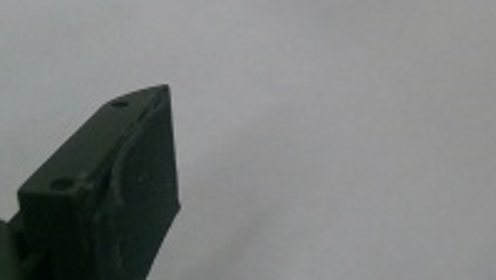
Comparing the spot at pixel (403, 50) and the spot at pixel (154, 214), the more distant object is the spot at pixel (403, 50).
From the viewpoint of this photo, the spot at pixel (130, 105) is 9 centimetres away.
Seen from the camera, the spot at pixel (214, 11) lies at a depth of 21 centimetres.
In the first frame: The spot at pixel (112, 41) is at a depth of 19 centimetres.
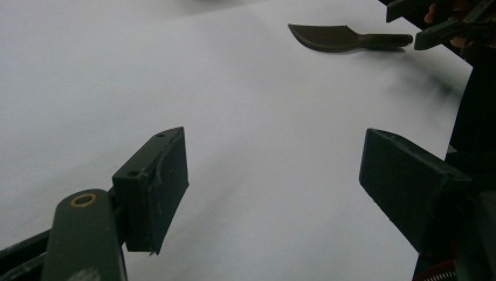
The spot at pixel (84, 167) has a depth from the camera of 14 centimetres.
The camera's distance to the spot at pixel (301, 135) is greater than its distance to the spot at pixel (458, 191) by 15 centimetres.
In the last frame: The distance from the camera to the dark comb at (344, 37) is 34 centimetres.
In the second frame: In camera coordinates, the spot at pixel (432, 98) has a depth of 33 centimetres.
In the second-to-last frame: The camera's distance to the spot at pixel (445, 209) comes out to 19 centimetres.
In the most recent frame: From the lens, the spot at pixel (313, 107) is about 24 centimetres away.
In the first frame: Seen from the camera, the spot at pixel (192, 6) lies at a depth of 21 centimetres.
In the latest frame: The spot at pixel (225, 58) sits 24 centimetres from the camera.
